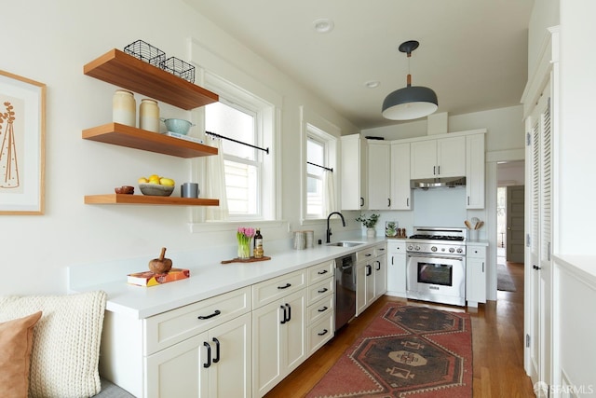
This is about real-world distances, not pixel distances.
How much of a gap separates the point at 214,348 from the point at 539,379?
2.14m

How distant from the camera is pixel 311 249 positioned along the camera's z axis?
10.8ft

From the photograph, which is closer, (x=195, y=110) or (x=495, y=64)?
(x=195, y=110)

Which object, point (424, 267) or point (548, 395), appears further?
point (424, 267)

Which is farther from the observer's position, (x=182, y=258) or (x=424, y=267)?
(x=424, y=267)

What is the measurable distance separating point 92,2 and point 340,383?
2902 millimetres

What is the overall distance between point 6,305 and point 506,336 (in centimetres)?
392

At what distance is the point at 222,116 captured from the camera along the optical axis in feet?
8.80

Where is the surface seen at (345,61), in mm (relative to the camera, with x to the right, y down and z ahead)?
(474, -1378, 3072)

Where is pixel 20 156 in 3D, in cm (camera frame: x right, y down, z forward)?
(-129, -20, 141)

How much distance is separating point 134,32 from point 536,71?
2598 mm

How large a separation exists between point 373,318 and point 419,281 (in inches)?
44.4

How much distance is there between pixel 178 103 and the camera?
6.84 ft

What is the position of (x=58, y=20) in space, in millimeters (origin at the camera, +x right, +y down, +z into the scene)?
(-1216, -902, 1547)

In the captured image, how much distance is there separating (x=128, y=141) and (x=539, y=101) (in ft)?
8.63

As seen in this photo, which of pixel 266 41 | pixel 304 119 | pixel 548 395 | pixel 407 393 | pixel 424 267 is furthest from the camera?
pixel 424 267

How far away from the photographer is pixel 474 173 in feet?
14.1

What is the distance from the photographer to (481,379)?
7.61 ft

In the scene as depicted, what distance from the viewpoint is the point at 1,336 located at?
110cm

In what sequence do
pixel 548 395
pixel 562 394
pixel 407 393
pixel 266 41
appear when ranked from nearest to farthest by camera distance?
1. pixel 562 394
2. pixel 548 395
3. pixel 407 393
4. pixel 266 41

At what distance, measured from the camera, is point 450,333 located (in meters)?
3.17

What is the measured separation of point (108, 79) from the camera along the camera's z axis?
171 centimetres

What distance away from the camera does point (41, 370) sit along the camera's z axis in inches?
47.0
